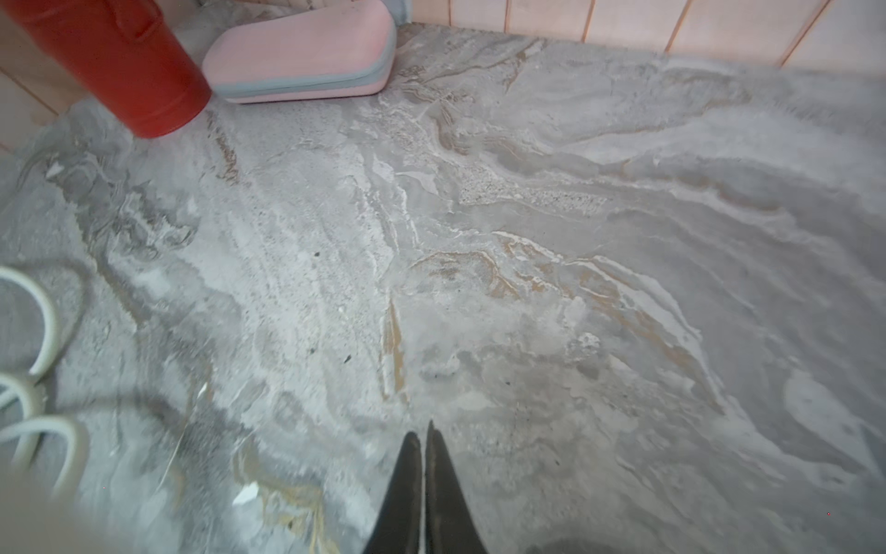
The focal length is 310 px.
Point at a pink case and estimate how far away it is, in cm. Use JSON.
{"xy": [302, 53], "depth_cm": 26.0}
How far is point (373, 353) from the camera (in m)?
0.170
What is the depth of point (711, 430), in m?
0.129
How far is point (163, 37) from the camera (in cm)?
27.6
